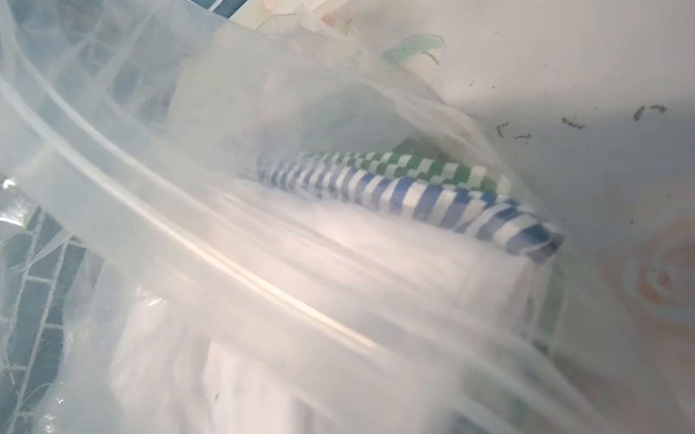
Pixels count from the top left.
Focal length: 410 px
Estimate how far from the lens pixel column 687, row 171 is.
(A) 0.15m
(B) 0.22m
A
Find the depth of pixel column 545, row 17.
(A) 0.10m
(B) 0.28m
(C) 0.20m
(D) 0.14m
C
Please tell me the depth of pixel column 402, row 43 as seen from the camera.
(A) 0.55m
(B) 0.27m
(C) 1.13m
B
Tell me if pixel column 576, row 98 is beyond 0.08m from the camera.
(A) No
(B) Yes
B
How far is pixel column 626, row 165 from where the picture was taken?
(A) 0.16m
(B) 0.34m
A
How far does pixel column 672, row 21 lie from the point of view of this shot?
(A) 0.16m
(B) 0.23m
A
